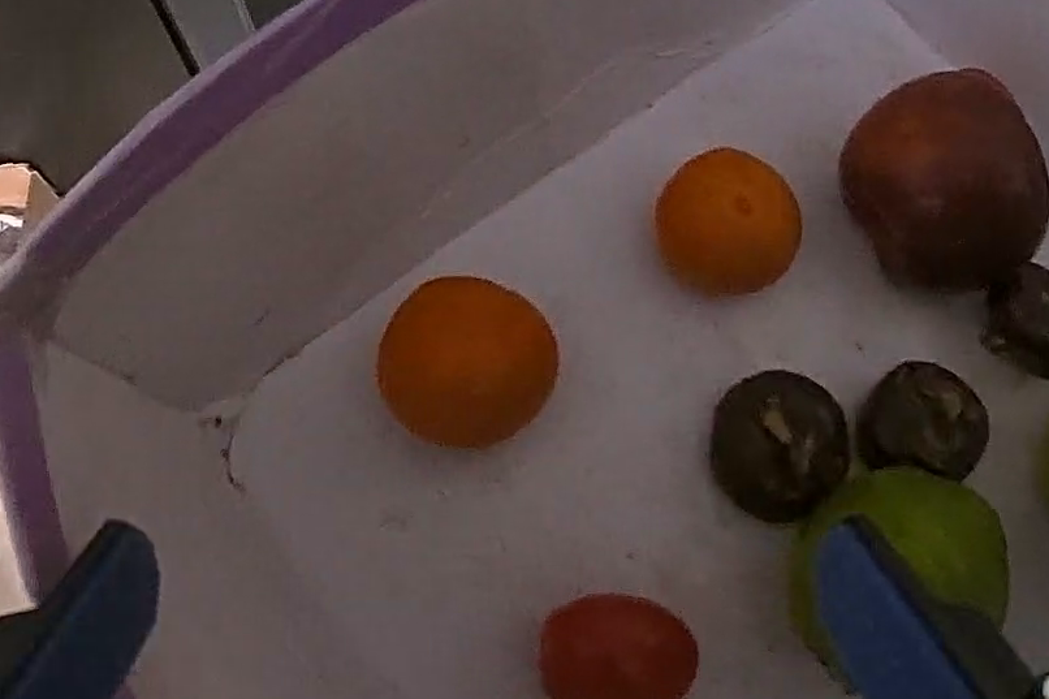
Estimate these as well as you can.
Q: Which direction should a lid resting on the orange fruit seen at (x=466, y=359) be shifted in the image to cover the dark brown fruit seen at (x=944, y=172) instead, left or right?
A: right
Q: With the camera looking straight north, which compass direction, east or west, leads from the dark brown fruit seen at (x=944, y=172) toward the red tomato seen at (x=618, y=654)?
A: west
